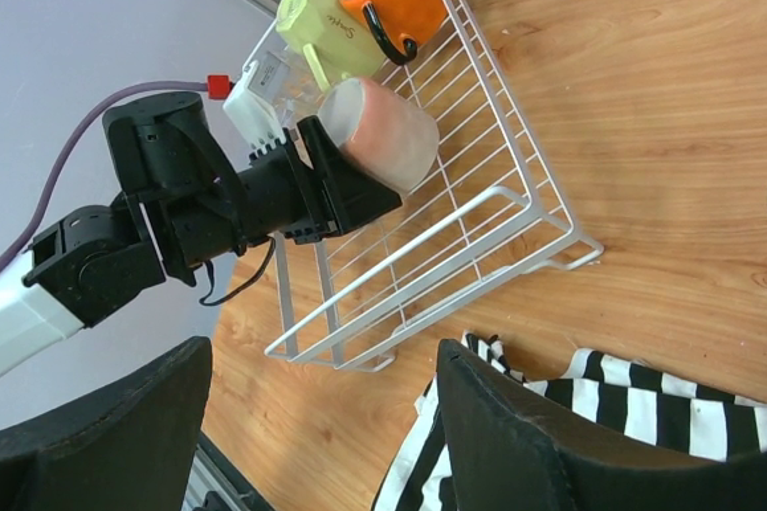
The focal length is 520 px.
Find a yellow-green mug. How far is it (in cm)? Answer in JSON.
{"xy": [338, 48], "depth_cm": 55.5}
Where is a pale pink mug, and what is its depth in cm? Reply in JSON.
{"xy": [382, 131], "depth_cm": 44.0}
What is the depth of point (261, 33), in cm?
85.2
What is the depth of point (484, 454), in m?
0.100
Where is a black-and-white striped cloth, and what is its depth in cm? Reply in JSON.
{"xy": [661, 409], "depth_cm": 32.0}
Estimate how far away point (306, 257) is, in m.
0.689
